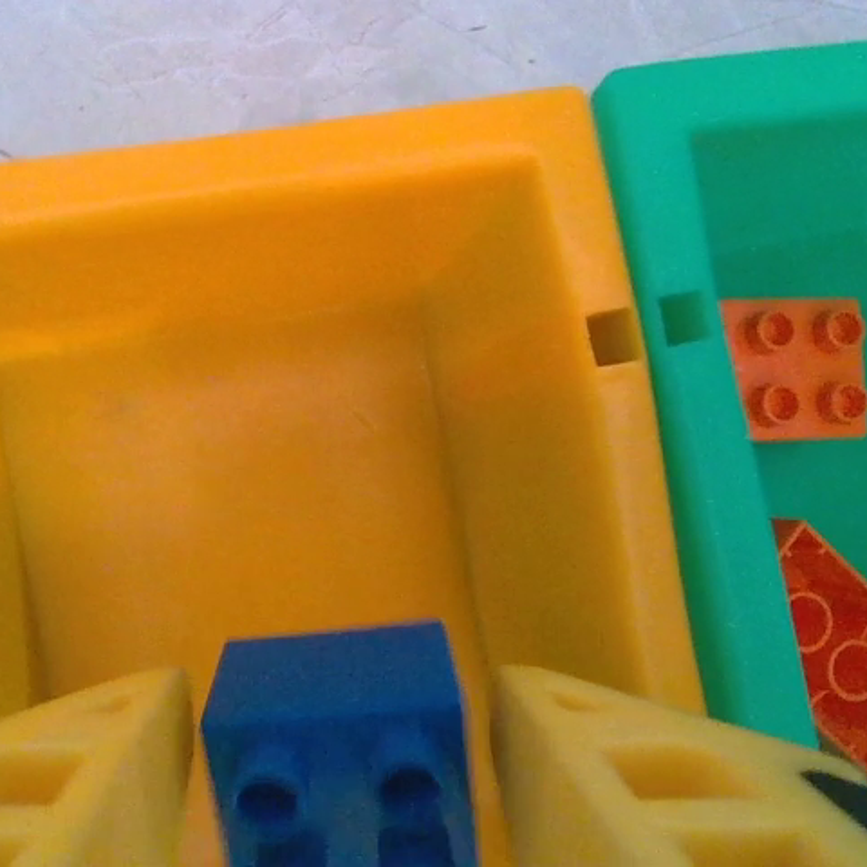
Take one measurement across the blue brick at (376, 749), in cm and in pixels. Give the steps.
Physical size ≈ 3.2 cm
Endpoints: (208, 766), (467, 740)
Size in pixels = √((467 − 208)² + (766 − 740)²) = 260 px
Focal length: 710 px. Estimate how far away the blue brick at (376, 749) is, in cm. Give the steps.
Distance = focal length × physical size ÷ size in pixels = 710 × 3.2 ÷ 260 = 8.7 cm
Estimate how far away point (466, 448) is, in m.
0.15
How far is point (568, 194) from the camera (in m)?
0.09
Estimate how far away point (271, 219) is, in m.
0.10
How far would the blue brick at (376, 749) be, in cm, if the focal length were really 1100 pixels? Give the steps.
Distance = focal length × physical size ÷ size in pixels = 1100 × 3.2 ÷ 260 = 13.5 cm
